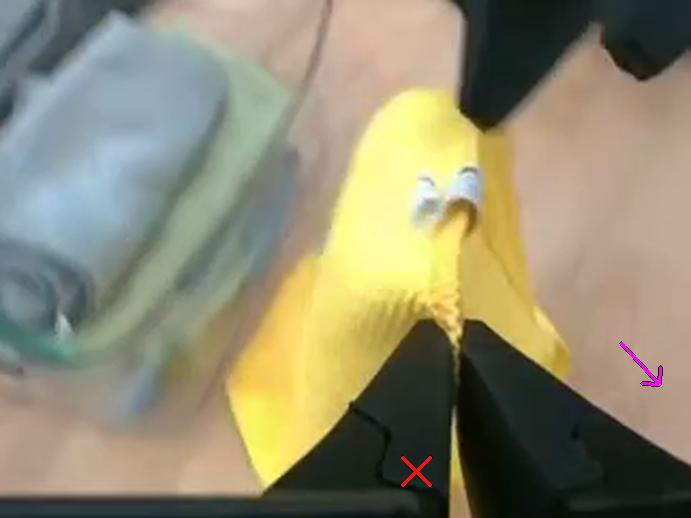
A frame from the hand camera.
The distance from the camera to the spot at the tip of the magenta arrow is 34.6 cm.
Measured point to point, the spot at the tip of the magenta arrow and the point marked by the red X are 32.7 cm apart.
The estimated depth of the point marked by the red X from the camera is 6.2 cm.
